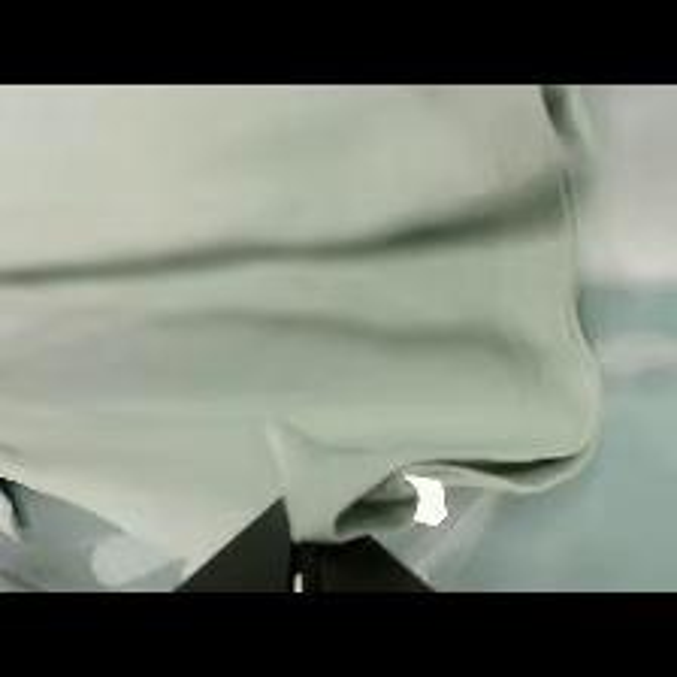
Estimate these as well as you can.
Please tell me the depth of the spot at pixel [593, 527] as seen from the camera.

22.1 centimeters.

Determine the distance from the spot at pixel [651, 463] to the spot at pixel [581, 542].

4.0 centimeters.

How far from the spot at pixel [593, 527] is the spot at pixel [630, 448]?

3.3 centimeters.

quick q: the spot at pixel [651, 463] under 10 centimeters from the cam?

No.

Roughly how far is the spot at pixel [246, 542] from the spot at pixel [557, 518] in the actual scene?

12.2 centimeters.

